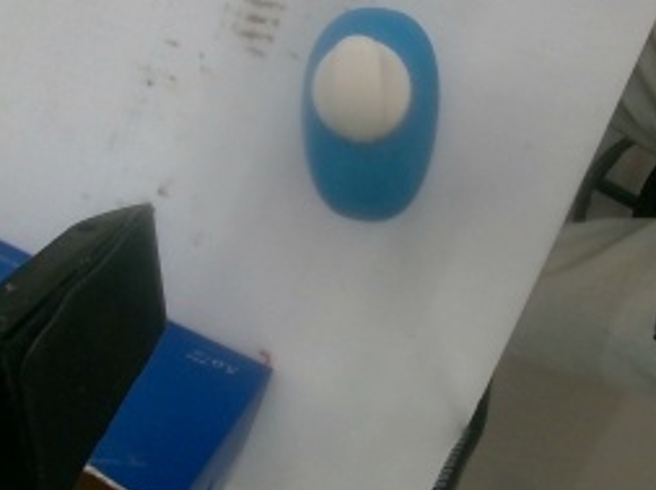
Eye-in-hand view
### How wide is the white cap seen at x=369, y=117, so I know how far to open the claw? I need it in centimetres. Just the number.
3.3

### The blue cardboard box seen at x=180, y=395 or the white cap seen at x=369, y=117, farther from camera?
blue cardboard box

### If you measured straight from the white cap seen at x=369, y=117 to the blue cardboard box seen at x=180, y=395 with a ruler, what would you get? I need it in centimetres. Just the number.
22.7

